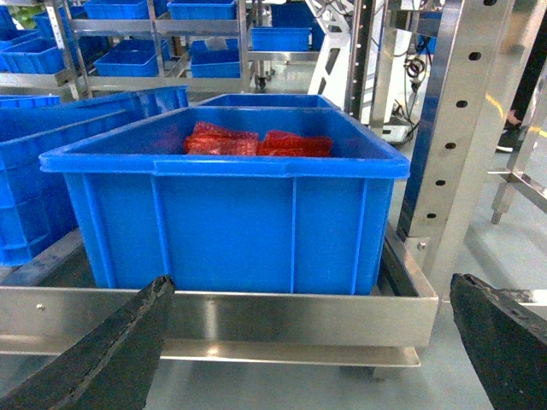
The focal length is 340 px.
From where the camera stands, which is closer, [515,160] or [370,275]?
[370,275]

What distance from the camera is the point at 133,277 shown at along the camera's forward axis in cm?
37.9

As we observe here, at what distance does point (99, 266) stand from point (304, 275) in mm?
225

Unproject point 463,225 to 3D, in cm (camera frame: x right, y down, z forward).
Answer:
(26.2, 2.0, 48.4)

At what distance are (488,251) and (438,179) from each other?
80.9 cm

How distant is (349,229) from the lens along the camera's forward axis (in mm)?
346

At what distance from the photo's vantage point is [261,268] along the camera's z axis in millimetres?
367

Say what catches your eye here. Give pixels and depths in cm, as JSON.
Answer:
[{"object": "upright steel post", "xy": [444, 128], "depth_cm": 40.4}]

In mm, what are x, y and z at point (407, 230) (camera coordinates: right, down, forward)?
(183, 26, 488)

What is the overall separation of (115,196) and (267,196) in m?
0.149

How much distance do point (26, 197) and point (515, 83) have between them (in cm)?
61.8

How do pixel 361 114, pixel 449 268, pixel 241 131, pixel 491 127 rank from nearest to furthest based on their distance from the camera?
1. pixel 491 127
2. pixel 449 268
3. pixel 241 131
4. pixel 361 114

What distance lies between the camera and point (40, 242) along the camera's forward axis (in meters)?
0.459

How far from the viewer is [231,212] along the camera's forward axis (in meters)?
0.338

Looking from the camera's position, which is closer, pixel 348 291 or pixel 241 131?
pixel 348 291

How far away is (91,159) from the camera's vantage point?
31.3cm

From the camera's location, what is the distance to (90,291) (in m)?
0.368

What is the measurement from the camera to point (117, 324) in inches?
2.99
